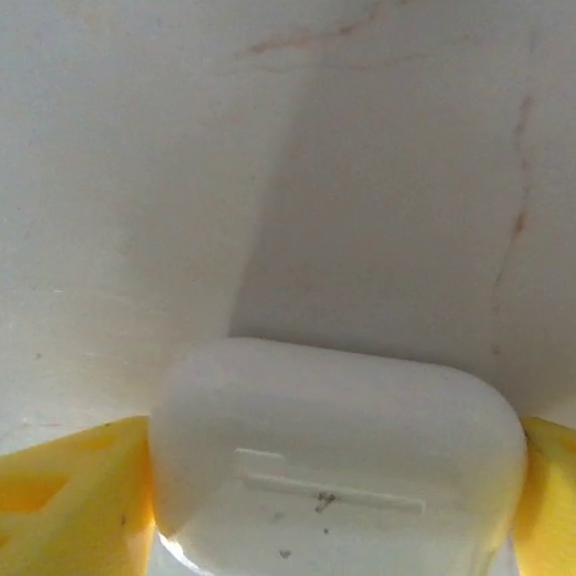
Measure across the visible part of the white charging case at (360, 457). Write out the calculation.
Actual span ≈ 5.6 cm
Endpoints: (151, 457), (524, 457)
Span in pixels = 524 − 151 = 373 px
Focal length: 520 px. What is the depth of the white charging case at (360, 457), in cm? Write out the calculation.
Depth = focal length × actual span ÷ span in pixels = 520 × 5.6 ÷ 373 = 7.8 cm
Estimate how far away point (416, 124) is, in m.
0.069
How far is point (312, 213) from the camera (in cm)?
7.7
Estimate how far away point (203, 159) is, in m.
0.074
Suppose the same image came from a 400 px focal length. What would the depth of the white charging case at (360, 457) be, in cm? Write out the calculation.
Depth = focal length × actual span ÷ span in pixels = 400 × 5.6 ÷ 373 = 6.0 cm
